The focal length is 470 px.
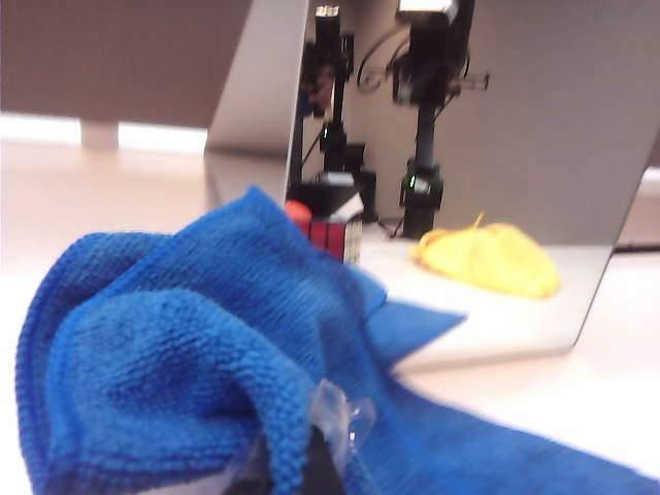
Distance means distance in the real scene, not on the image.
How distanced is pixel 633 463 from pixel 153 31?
360mm

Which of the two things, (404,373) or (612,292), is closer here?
(404,373)

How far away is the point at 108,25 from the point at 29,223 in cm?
12.4

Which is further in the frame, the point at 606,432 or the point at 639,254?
the point at 639,254

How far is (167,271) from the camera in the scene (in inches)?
5.00

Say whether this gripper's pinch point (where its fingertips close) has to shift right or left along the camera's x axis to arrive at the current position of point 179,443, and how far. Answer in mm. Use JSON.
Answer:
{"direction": "left", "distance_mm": 25}

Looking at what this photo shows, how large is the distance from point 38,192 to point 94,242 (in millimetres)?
185

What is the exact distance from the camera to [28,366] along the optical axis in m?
0.11

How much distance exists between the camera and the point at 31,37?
0.879 ft

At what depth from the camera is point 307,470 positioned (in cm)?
8.0

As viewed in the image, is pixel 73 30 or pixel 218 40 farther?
pixel 218 40

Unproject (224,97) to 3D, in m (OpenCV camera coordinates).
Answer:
(-0.069, -0.092, 0.285)

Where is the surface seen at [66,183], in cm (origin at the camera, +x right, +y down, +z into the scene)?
(-16.9, -4.1, 29.2)

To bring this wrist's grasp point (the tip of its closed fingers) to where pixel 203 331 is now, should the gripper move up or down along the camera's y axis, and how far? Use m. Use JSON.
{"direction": "up", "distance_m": 0.018}

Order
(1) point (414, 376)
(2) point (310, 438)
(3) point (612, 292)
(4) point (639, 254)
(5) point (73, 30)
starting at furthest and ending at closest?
(4) point (639, 254), (3) point (612, 292), (5) point (73, 30), (1) point (414, 376), (2) point (310, 438)

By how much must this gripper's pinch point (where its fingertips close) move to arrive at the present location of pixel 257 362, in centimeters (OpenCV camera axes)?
(-1.0, -1.2, 1.3)

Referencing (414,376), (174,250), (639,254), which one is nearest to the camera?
(174,250)

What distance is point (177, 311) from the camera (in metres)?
0.12

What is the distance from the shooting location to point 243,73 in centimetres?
24.2

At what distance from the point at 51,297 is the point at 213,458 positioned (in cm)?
6.0

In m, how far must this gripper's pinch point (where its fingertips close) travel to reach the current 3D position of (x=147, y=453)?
0.03

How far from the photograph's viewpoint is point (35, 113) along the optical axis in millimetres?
296

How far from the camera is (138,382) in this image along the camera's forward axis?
4.29 inches

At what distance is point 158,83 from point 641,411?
356 mm

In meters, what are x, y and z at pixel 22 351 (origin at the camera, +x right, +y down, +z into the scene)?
(-0.076, 0.025, 0.112)

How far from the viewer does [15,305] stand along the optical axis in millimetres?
215
